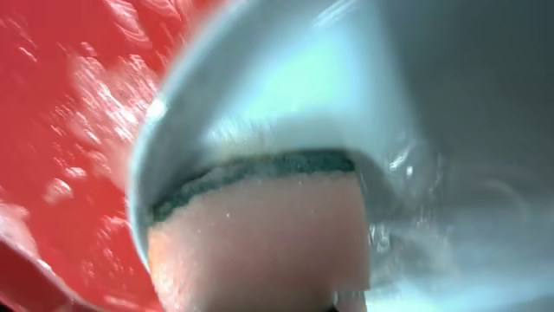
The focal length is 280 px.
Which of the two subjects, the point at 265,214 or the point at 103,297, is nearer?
the point at 265,214

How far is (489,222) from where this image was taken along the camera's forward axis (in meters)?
0.098

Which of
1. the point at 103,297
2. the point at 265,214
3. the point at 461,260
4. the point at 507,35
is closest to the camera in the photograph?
the point at 507,35

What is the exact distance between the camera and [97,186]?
95mm

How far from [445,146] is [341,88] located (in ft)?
0.123

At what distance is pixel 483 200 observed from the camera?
0.093 m

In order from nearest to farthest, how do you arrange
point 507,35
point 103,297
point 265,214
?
point 507,35 → point 265,214 → point 103,297

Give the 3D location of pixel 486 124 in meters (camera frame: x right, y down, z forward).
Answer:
(0.057, -0.009, 0.076)

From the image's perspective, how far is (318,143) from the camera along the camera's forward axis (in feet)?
0.271

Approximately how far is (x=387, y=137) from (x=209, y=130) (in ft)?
0.169

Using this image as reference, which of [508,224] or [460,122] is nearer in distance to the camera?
[460,122]

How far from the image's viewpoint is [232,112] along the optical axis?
78mm

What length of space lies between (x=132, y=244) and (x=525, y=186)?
0.147m

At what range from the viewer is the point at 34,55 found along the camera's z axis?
66 millimetres

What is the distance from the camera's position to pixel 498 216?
9.6cm

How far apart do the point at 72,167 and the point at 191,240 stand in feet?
0.148

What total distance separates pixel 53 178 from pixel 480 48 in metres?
0.129

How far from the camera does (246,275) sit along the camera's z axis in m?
0.082

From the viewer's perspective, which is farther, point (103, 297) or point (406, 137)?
point (103, 297)

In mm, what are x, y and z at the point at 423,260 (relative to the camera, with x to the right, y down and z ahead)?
(58, 41, 111)

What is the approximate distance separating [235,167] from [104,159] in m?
0.041

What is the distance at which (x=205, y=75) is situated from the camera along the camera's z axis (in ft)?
0.234

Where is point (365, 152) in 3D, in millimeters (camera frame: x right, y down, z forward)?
(26, -1, 84)
